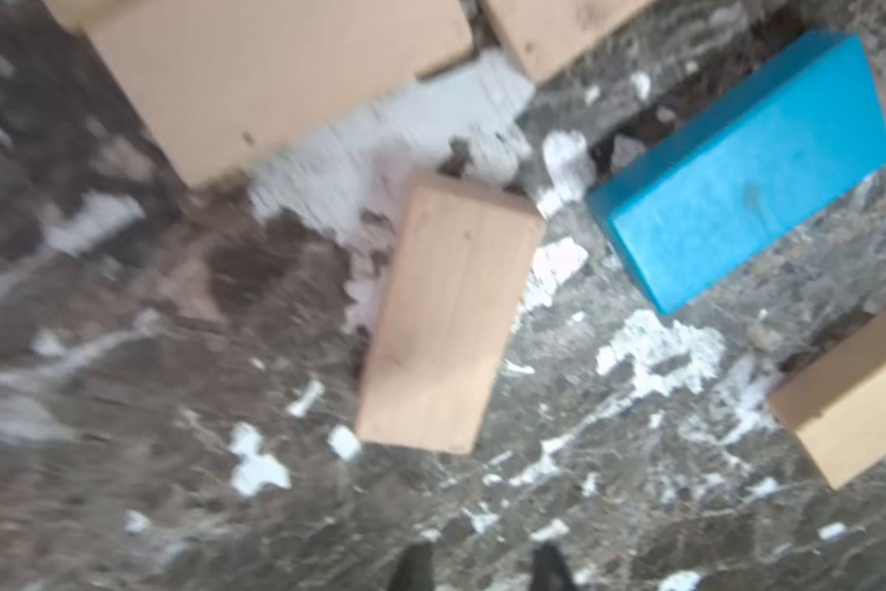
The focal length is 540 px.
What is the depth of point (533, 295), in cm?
13.6
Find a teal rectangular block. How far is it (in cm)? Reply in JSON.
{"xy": [793, 140], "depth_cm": 11.4}
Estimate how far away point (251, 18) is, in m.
0.092
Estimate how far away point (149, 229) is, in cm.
11.7
